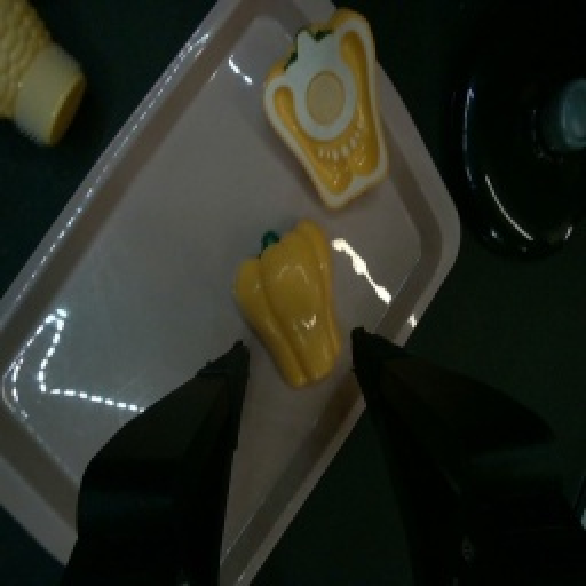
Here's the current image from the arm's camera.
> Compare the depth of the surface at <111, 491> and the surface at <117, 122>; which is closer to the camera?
The surface at <111, 491>.
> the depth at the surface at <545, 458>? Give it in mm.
72 mm.
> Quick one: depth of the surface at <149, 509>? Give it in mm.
69 mm.
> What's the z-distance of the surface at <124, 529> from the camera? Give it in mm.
69 mm.
